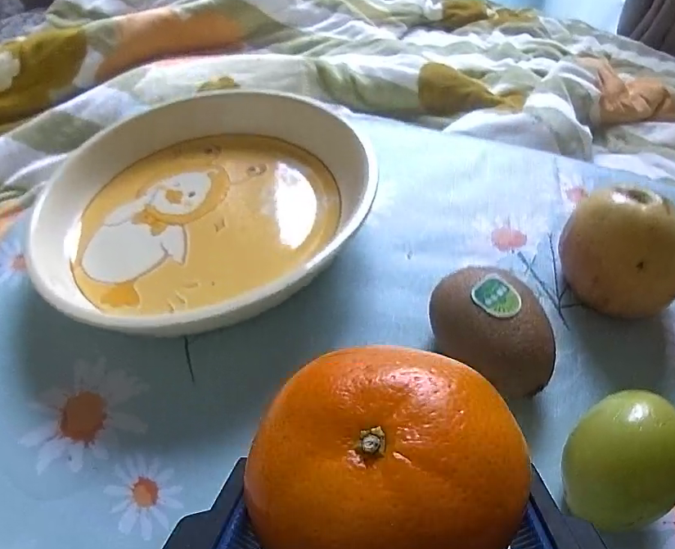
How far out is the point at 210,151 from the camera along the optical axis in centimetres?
32.7

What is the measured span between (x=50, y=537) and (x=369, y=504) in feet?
0.571

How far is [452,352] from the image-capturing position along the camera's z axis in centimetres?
20.6

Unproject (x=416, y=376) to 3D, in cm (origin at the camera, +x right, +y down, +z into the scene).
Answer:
(1.4, 1.9, 9.1)

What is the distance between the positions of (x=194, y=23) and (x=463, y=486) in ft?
2.954

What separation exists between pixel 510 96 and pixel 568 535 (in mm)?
815

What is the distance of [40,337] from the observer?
238 millimetres

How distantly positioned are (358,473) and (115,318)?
0.512ft

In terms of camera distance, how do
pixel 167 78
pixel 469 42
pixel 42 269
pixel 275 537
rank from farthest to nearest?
pixel 469 42 → pixel 167 78 → pixel 42 269 → pixel 275 537

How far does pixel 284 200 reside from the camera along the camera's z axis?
0.289m

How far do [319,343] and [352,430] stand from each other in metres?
0.150

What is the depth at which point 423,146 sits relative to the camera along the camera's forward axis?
1.118 feet

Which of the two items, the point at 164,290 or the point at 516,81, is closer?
the point at 164,290

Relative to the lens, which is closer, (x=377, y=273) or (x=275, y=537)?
(x=275, y=537)

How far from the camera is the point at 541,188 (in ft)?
1.020

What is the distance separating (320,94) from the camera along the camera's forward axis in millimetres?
724

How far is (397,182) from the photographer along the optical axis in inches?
12.30

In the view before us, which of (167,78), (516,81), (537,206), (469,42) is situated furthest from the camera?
(469,42)

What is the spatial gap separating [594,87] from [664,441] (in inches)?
29.43

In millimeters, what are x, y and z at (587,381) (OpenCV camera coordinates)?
(118, 48, 214)

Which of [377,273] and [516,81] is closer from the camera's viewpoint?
[377,273]

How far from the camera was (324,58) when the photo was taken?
0.758 meters

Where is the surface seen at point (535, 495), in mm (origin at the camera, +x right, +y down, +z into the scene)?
(40, 44, 90)
